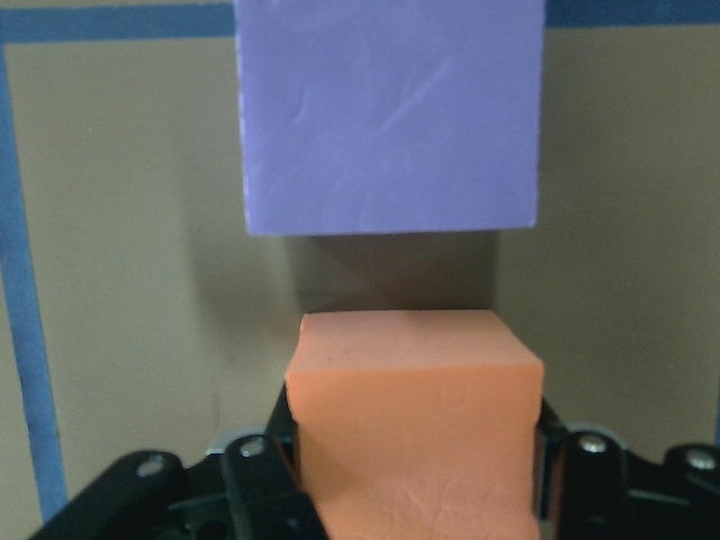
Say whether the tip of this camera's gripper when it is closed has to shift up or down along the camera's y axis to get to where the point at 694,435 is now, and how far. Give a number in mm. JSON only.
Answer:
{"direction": "down", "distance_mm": 22}

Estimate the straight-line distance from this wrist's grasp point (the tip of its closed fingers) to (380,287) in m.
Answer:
0.04

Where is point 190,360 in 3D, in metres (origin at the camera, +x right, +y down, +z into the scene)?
(-0.060, 0.031, 0.177)

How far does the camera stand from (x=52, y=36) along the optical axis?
15.7 centimetres

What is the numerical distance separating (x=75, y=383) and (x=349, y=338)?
0.10 metres

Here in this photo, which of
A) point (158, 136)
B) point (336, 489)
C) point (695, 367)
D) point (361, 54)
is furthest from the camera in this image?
point (695, 367)

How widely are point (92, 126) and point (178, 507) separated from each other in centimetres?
12.2

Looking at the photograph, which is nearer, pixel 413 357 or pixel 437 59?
pixel 437 59

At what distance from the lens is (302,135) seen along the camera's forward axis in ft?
0.35

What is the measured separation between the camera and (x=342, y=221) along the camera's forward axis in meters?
0.11

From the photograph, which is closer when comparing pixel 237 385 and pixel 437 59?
pixel 437 59

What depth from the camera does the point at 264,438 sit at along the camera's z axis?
0.369ft

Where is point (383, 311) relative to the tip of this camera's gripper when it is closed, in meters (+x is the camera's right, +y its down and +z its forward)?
(-0.007, -0.024, 0.016)

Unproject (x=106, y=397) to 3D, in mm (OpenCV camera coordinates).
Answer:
(-89, 44, 178)

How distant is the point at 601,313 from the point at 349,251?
88mm

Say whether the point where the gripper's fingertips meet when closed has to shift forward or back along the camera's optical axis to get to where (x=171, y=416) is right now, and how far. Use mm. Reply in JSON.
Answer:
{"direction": "forward", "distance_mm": 21}

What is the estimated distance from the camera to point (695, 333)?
0.598 ft

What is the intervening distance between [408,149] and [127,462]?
0.277 feet

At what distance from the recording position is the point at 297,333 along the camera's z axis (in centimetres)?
17.6

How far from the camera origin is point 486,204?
0.367 feet

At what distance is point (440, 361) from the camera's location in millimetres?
125

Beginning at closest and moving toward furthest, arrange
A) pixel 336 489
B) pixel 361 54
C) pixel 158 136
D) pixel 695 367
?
pixel 361 54, pixel 336 489, pixel 158 136, pixel 695 367

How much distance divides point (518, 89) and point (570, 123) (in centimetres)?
7.0

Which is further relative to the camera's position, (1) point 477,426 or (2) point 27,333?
(2) point 27,333

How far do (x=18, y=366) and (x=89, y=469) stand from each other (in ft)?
0.14

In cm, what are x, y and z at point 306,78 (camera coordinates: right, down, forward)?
(-1.3, -3.8, 10.5)

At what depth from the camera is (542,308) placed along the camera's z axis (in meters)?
0.18
